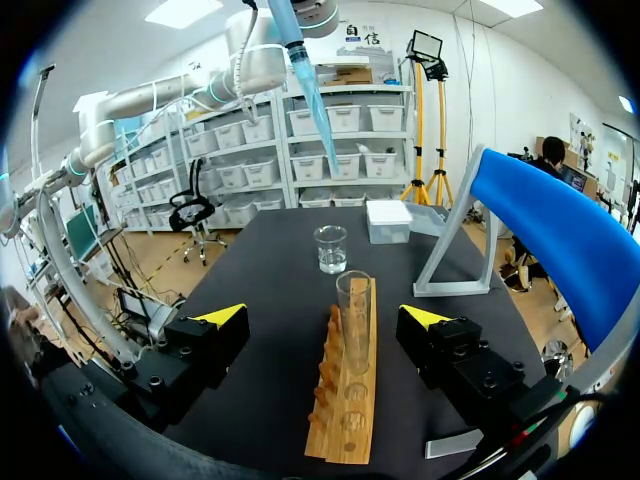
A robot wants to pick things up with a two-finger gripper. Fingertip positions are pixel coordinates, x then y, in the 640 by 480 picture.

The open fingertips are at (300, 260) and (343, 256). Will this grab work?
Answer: No

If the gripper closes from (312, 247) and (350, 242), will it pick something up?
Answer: Yes

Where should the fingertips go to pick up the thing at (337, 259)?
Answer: [[311, 247], [351, 244]]

